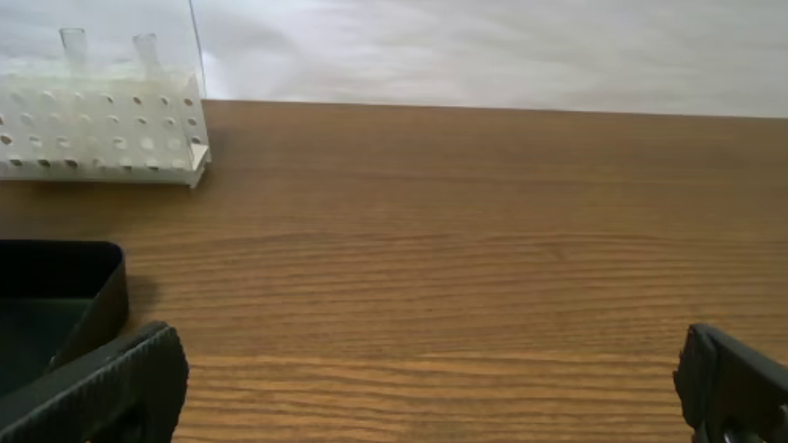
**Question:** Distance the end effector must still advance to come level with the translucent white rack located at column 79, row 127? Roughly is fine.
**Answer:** About 11 in.

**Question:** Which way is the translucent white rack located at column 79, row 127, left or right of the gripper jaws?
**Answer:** From what I can see, left.

